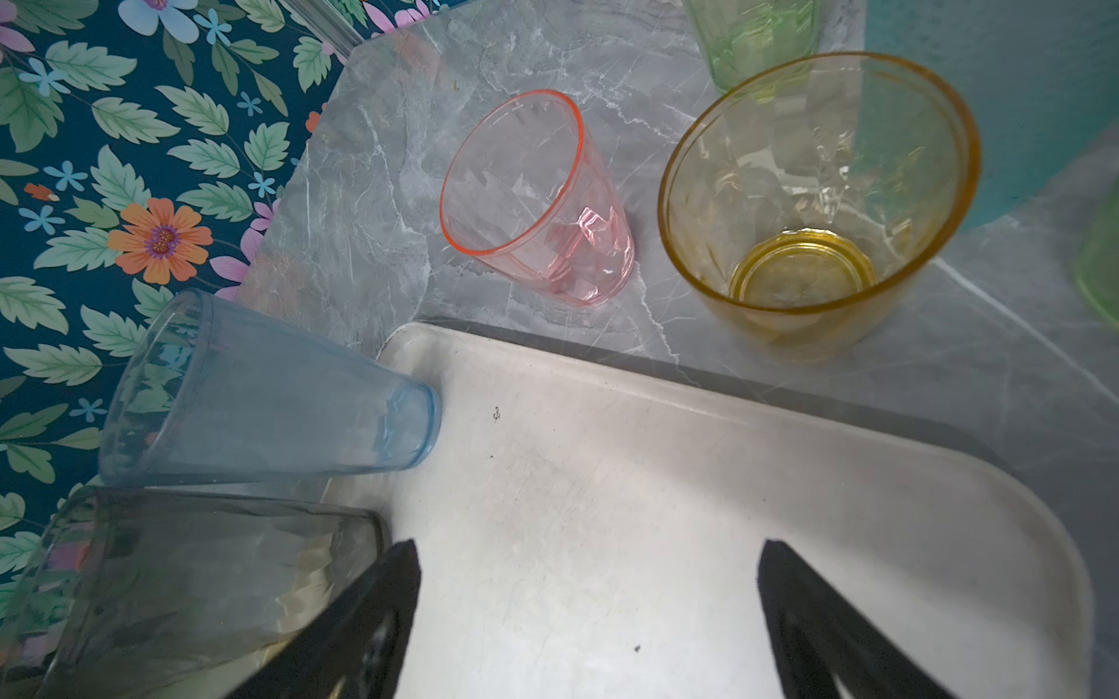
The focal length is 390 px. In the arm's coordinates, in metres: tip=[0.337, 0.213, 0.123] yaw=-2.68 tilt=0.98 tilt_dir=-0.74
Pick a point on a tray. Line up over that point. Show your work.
Tray: pixel (596, 498)
Where the gripper would land: (692, 542)
Gap right in the picture ≈ -0.047 m
Gap up in the picture ≈ 0.019 m
Picture right, in the arm's axes = (cos(yaw), sin(yaw)) = (cos(-2.68), sin(-2.68)) = (-0.895, -0.445)
Picture up, in the arm's axes = (-sin(yaw), cos(yaw)) = (0.445, -0.895)
Move = gap right × picture right + gap up × picture up = -0.047 × (-0.895, -0.445) + 0.019 × (0.445, -0.895) = (0.051, 0.004) m
New position = tip + move = (0.337, 0.213) + (0.051, 0.004) = (0.388, 0.217) m
Length of the move = √(0.051² + 0.004²) = 0.051 m
Lined up already (within 0.02 m)? 0.051 ≥ 0.02, so no
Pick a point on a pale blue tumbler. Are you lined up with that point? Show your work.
Pale blue tumbler: pixel (242, 399)
Where the gripper would land: (692, 542)
Gap right in the picture ≈ -0.162 m
Gap up in the picture ≈ 0.057 m
Picture right, in the arm's axes = (cos(yaw), sin(yaw)) = (cos(-2.68), sin(-2.68)) = (-0.895, -0.445)
Picture up, in the arm's axes = (-sin(yaw), cos(yaw)) = (0.445, -0.895)
Move = gap right × picture right + gap up × picture up = -0.162 × (-0.895, -0.445) + 0.057 × (0.445, -0.895) = (0.170, 0.021) m
New position = tip + move = (0.337, 0.213) + (0.170, 0.021) = (0.507, 0.234) m
Length of the move = √(0.170² + 0.021²) = 0.171 m
Lined up (within 0.02 m)? 0.171 ≥ 0.02, so no
